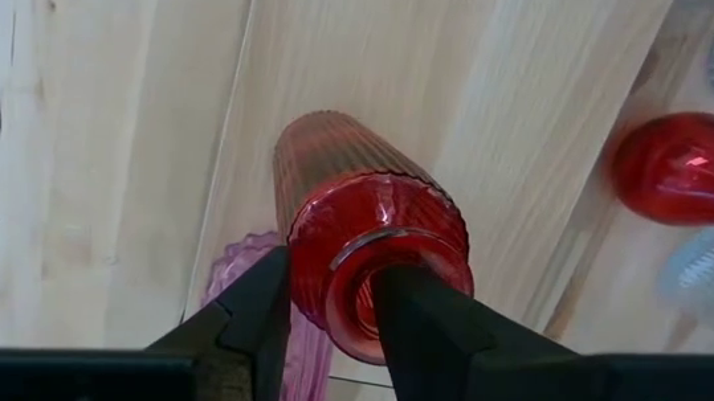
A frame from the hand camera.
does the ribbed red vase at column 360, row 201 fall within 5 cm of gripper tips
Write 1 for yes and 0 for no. 1
